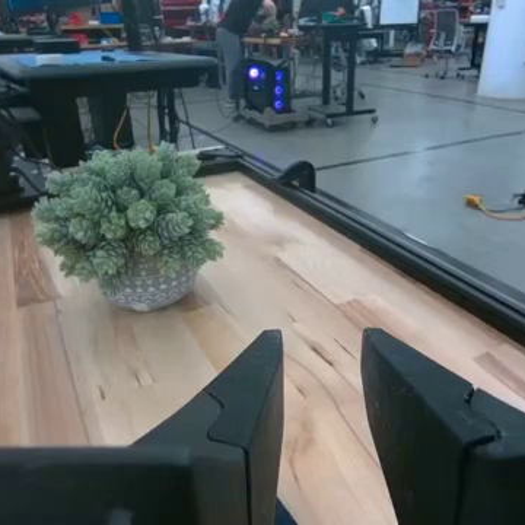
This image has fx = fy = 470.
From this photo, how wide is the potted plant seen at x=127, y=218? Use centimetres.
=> 13 centimetres.
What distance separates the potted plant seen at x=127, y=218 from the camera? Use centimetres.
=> 35 centimetres.
